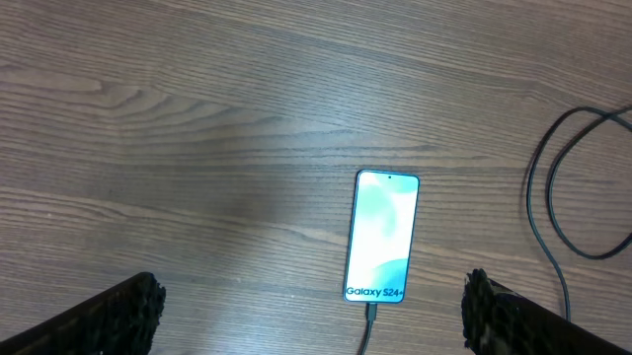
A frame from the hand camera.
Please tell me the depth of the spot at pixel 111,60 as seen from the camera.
32.7 cm
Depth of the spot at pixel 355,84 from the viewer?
36.5 cm
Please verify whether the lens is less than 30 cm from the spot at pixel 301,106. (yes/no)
No
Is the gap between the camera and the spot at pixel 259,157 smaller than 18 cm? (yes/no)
No
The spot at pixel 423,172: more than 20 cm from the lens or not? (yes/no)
Yes
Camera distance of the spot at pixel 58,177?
33.1 cm
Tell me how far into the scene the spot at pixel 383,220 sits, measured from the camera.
37.6 cm
